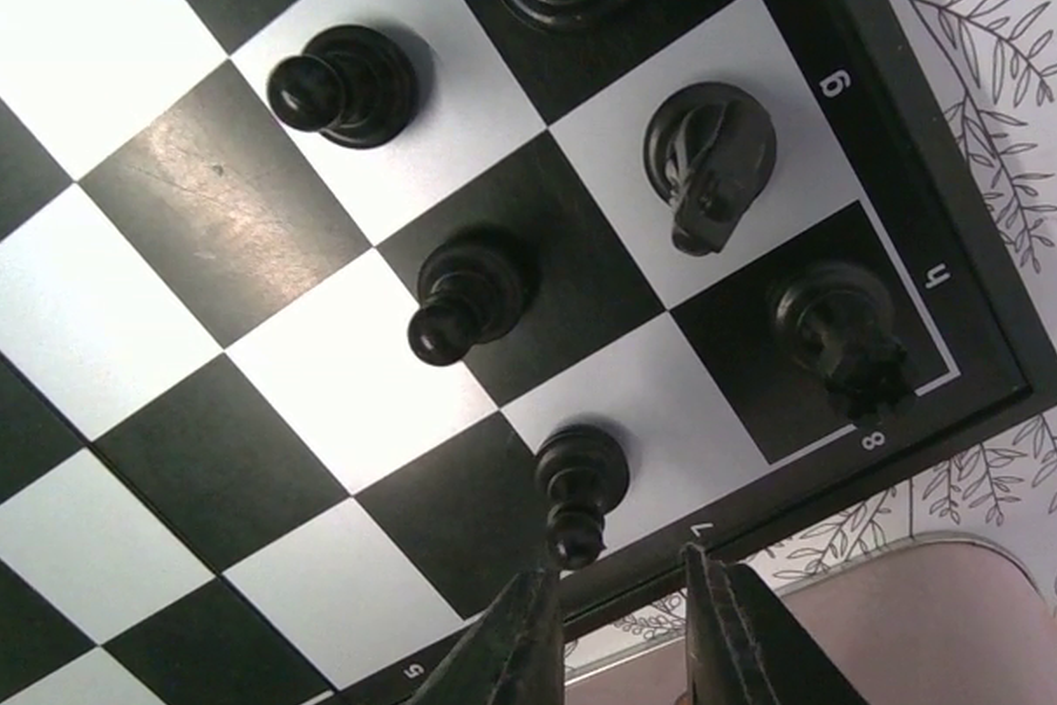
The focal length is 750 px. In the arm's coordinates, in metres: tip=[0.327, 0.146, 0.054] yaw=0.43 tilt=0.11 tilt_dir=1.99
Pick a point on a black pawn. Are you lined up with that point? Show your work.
Black pawn: pixel (340, 88)
Going straight down, the gripper lands at: (641, 487)
Offset right in the image: about -0.032 m
Offset up in the image: about 0.064 m
Image right, in the arm's axes = (cos(yaw), sin(yaw)) = (cos(0.43), sin(0.43)) = (0.909, 0.417)
Image up, in the arm's axes = (-sin(yaw), cos(yaw)) = (-0.417, 0.909)
Move = offset right * image right + offset up * image up = -0.032 * (0.909, 0.417) + 0.064 * (-0.417, 0.909) = (-0.056, 0.045) m
Target = tip + move = (0.327, 0.146) + (-0.056, 0.045) = (0.271, 0.191) m
Length of the move = sqrt((-0.056)^2 + 0.045^2) = 0.072 m
Lined up (within 0.02 m)? 0.072 >= 0.02, so no
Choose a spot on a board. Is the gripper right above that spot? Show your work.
Board: pixel (211, 512)
Going straight down, the gripper lands at: (641, 487)
Offset right in the image: about -0.075 m
Offset up in the image: about -0.005 m
Image right, in the arm's axes = (cos(yaw), sin(yaw)) = (cos(0.43), sin(0.43)) = (0.909, 0.417)
Image up, in the arm's axes = (-sin(yaw), cos(yaw)) = (-0.417, 0.909)
Move = offset right * image right + offset up * image up = -0.075 * (0.909, 0.417) + (-0.005) * (-0.417, 0.909) = (-0.066, -0.036) m
Target = tip + move = (0.327, 0.146) + (-0.066, -0.036) = (0.261, 0.110) m
Length of the move = sqrt((-0.066)^2 + (-0.036)^2) = 0.075 m
Lined up (within 0.02 m)? 0.075 >= 0.02, so no
